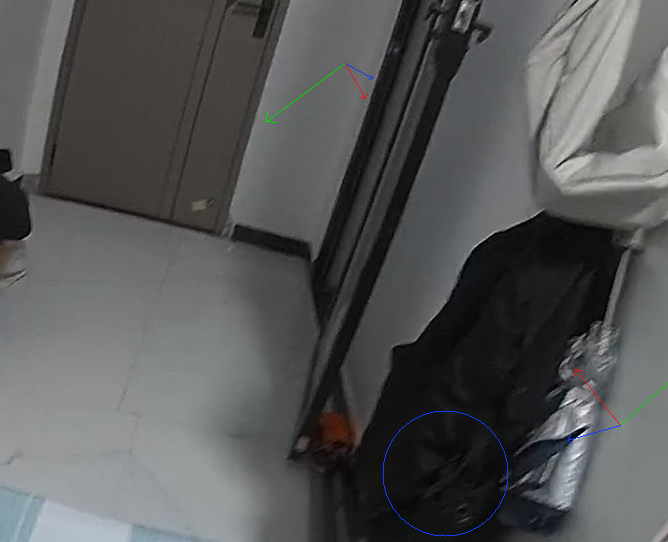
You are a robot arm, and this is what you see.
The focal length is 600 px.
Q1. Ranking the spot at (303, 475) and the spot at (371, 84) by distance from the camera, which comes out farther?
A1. the spot at (371, 84)

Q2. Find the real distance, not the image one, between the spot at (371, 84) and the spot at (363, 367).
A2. 1.47 m

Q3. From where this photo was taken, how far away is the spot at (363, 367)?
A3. 1.37 m

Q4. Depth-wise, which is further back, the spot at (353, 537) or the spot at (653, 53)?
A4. the spot at (353, 537)

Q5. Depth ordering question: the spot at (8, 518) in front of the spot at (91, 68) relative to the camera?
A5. yes

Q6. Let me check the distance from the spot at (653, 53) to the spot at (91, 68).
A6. 2.28 m

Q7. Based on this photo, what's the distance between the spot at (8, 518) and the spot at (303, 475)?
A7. 0.91 m

